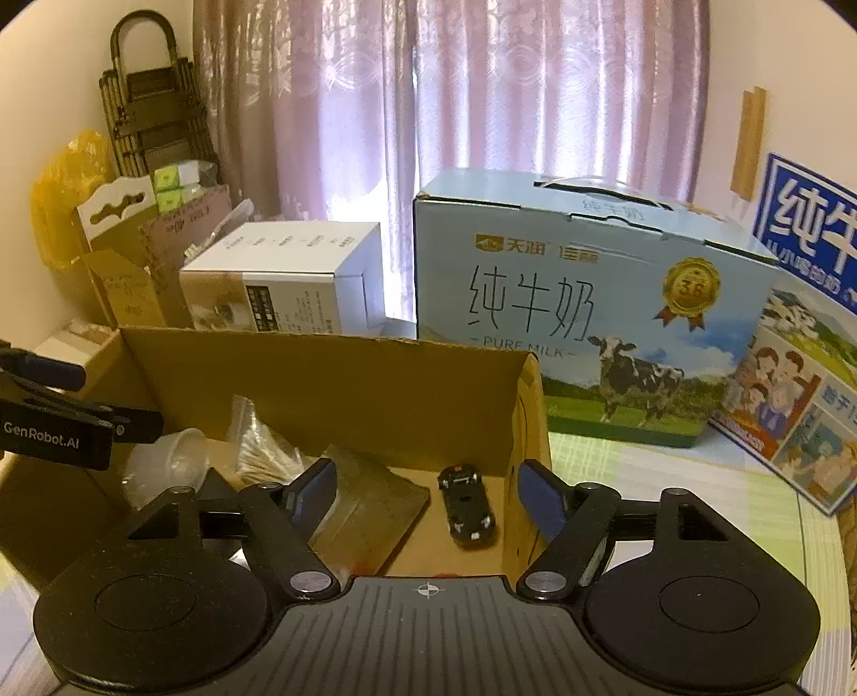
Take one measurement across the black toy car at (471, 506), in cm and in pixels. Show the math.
True span ≈ 3.2 cm
Opposite edges: (445, 513), (489, 502)
Apparent span = √((489 - 445)² + (513 - 502)²) = 45 px
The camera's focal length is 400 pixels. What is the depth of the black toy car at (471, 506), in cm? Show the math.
Distance = focal length · true span / apparent span = 400 · 3.2 / 45 = 28.4 cm
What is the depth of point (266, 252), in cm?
35.0
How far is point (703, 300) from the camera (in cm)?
23.3
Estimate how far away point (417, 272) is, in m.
0.284
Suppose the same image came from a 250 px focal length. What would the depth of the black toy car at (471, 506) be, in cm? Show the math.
Distance = focal length · true span / apparent span = 250 · 3.2 / 45 = 17.8 cm
